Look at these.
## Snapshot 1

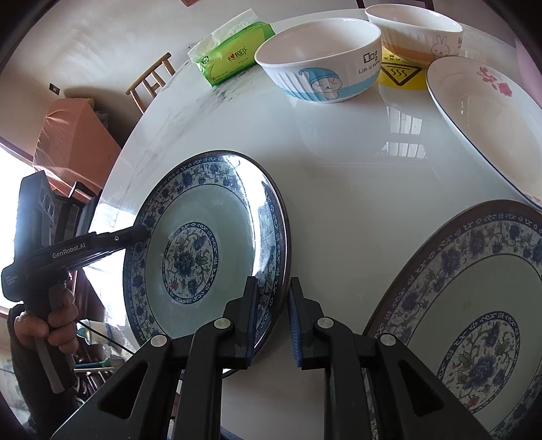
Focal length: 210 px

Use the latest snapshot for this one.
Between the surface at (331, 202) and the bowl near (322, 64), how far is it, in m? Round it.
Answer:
0.10 metres.
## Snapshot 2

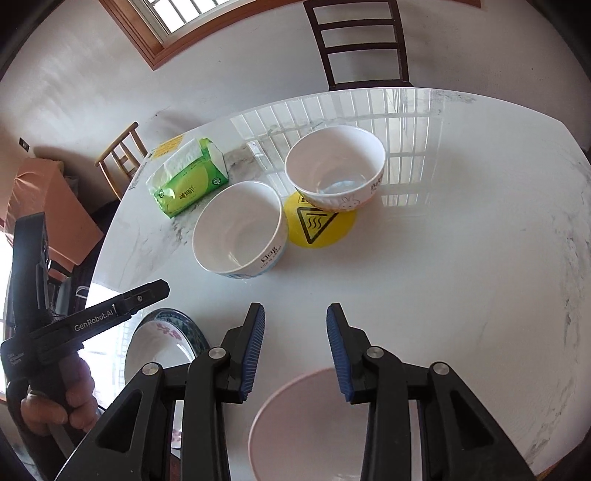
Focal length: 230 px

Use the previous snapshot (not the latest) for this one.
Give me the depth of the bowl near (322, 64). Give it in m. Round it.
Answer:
0.10 metres.
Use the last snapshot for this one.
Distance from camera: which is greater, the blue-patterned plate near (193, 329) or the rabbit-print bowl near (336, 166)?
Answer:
The rabbit-print bowl.
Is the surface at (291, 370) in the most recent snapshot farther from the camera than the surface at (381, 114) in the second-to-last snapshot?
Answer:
Yep.
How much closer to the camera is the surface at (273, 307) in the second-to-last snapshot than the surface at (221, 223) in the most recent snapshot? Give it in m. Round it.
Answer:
0.17 metres.
